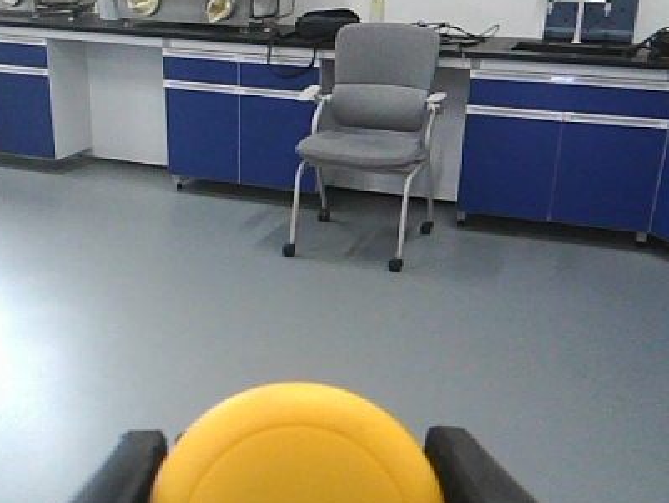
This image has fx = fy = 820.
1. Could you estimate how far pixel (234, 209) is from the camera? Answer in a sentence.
The distance between the lens and pixel (234, 209) is 390 cm.
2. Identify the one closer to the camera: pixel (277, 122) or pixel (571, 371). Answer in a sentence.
For pixel (277, 122) versus pixel (571, 371), closer to the camera is pixel (571, 371).
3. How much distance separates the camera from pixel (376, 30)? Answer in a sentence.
By my estimate, pixel (376, 30) is 348 cm from the camera.
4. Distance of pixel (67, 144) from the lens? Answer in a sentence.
The distance from the camera to pixel (67, 144) is 434 cm.
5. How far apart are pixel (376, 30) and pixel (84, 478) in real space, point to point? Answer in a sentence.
The straight-line distance between pixel (376, 30) and pixel (84, 478) is 230 cm.
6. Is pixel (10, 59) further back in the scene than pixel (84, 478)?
yes
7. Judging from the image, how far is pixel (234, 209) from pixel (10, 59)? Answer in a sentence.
The 3D distance between pixel (234, 209) and pixel (10, 59) comes to 142 cm.
